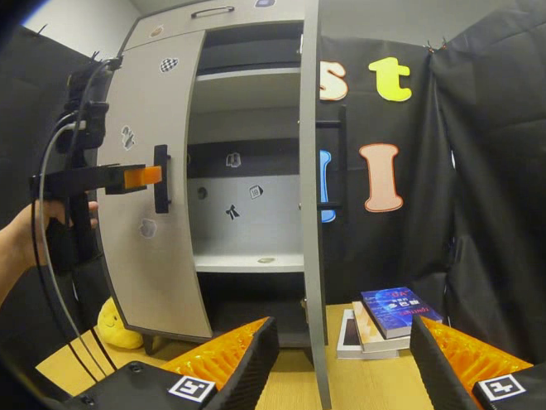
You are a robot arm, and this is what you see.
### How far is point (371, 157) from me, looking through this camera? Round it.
Around 82 cm.

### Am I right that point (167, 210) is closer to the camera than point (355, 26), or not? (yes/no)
Yes.

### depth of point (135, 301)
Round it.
Around 44 cm.

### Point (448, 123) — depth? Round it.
Around 74 cm.

